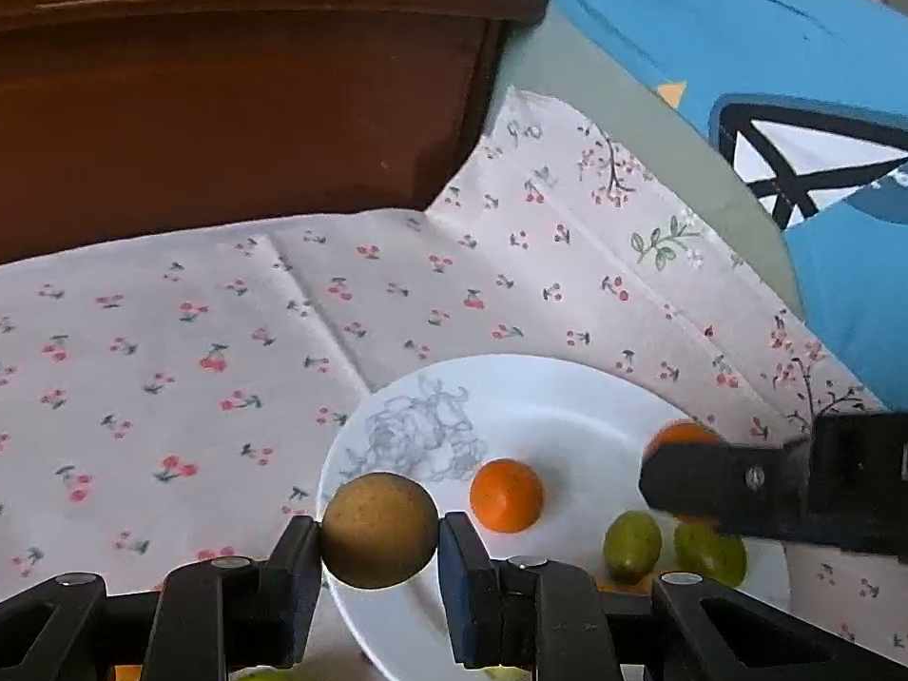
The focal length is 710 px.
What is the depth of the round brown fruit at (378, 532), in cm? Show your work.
Physical size: about 2.6 cm
Edge pixels: (373, 590), (384, 473)
Apparent size = sqrt((384 - 373)^2 + (590 - 473)^2) = 118 px
Distance = focal length * physical size / apparent size = 710 * 2.6 / 118 = 15.6 cm
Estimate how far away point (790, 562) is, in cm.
28.9
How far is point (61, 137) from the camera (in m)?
0.324
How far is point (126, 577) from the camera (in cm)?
24.1
